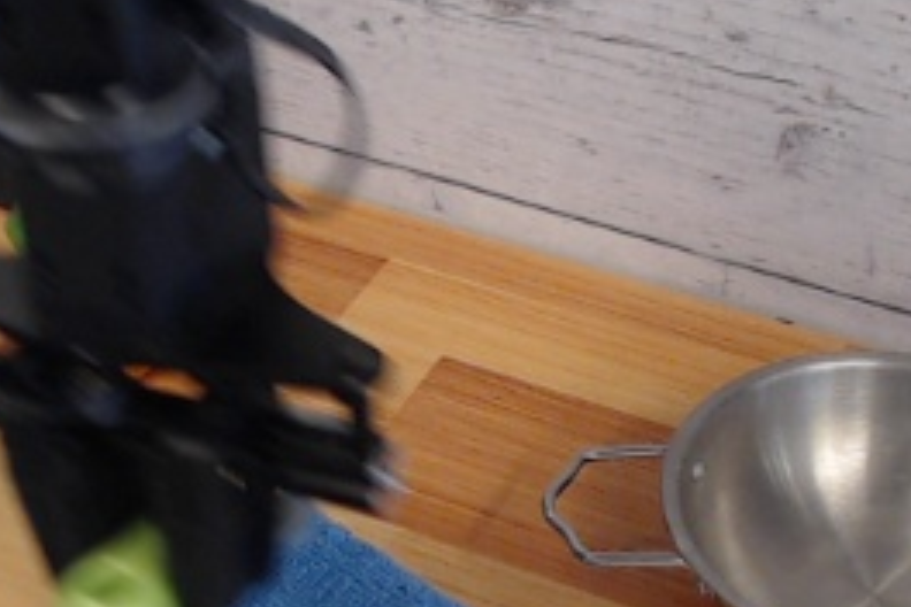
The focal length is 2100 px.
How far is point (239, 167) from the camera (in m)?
0.381
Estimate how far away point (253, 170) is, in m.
0.386
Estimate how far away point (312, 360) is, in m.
0.364
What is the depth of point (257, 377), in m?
0.366
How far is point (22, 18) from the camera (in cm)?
33.9
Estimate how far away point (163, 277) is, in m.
0.365
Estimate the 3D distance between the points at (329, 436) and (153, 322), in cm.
3.8
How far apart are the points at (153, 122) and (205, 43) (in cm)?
3.2
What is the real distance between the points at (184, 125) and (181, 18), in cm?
1.7
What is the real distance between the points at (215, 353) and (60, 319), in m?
0.030
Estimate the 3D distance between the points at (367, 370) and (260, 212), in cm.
4.8
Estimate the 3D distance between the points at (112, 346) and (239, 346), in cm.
2.3
